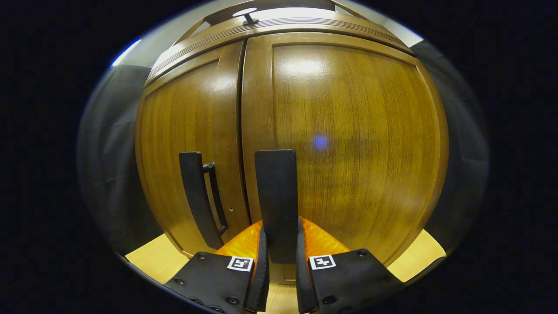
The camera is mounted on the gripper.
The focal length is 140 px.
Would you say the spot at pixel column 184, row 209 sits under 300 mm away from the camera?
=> yes
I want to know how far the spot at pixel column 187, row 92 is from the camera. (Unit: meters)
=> 0.127 m
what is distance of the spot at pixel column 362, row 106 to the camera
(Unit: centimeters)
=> 10.1 cm
